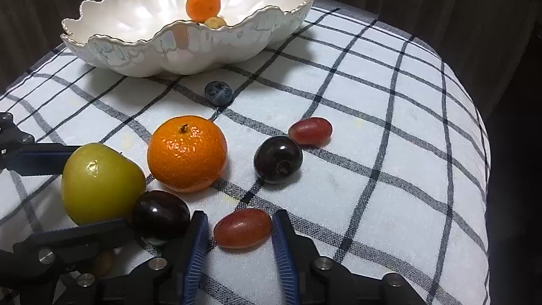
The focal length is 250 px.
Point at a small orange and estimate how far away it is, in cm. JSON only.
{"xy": [188, 147], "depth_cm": 12.2}
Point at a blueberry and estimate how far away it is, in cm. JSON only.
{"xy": [217, 91], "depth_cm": 18.2}
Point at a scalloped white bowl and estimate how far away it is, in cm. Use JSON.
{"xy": [137, 32], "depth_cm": 27.8}
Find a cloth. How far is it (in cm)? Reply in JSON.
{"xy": [394, 194], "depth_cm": 12.8}
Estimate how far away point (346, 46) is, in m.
0.250
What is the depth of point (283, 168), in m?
0.132
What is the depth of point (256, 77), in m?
0.212
